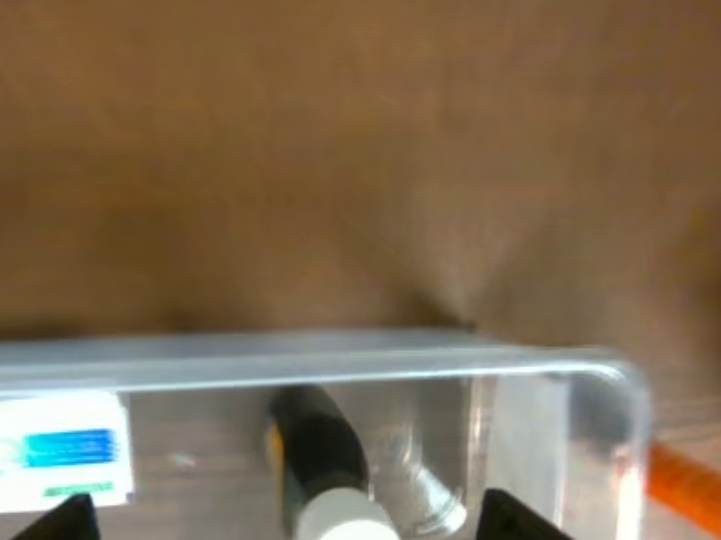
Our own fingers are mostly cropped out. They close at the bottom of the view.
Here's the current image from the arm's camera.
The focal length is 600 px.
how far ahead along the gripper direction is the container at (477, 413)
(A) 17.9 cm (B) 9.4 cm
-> A
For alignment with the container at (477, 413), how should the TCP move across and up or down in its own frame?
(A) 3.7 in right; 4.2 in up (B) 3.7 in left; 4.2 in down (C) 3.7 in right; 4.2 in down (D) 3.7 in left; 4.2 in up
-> C
